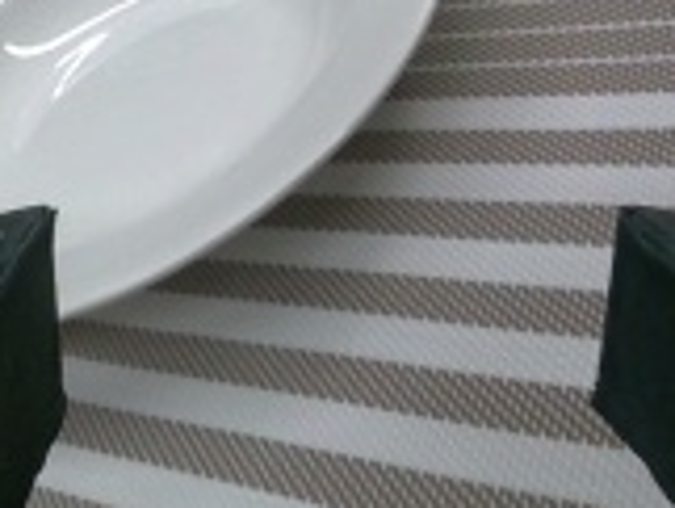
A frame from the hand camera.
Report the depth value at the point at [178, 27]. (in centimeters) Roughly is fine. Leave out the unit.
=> 30
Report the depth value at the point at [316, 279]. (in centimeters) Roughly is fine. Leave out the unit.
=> 22
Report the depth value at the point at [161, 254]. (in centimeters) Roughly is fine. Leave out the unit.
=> 20
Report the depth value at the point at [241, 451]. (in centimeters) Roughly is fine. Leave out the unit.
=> 20
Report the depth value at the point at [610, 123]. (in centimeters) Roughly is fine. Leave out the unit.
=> 22
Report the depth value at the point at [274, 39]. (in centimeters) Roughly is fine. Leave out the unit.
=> 28
